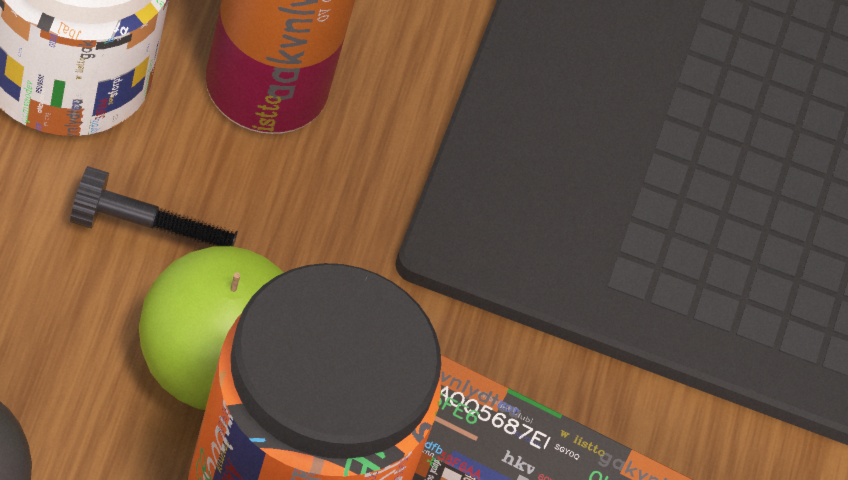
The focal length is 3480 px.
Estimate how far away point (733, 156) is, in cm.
149.1
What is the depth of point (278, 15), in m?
1.40
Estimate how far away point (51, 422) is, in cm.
137.5
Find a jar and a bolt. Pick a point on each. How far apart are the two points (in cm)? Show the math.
Jar: pixel (322, 382), depth ≈ 123.3 cm
Bolt: pixel (138, 212), depth ≈ 141.6 cm
Gap across the image ≈ 10.1 cm
Depth gap = 141.6 - 123.3 = 18.3 cm
Total distance = √(gap across the image² + depth gap²) = √(10.1² + 18.3²) = 20.9 cm
